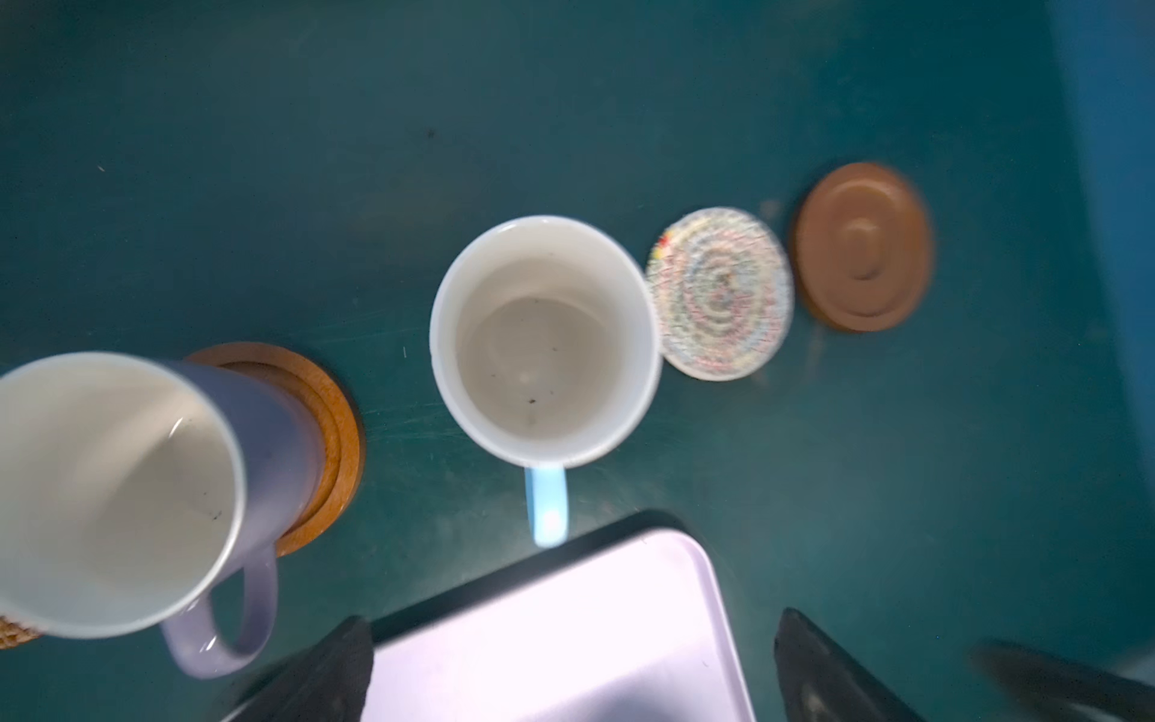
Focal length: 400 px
Let me know whether the light blue mug at pixel (543, 340) exceeds 37 mm in width.

Yes

depth from camera for the light blue mug at pixel (543, 340)
Report lengths in millimetres. Just the number.

246

Find the distance between the light blue mug at pixel (543, 340) and the lavender mug at pixel (119, 494). Report lengths in millimetres. Just the number.

199

Can you estimate how far the beige woven coaster at pixel (719, 293) is from the brown wooden coaster at pixel (865, 247)? Report lengths in millimetres. Just the number.

115

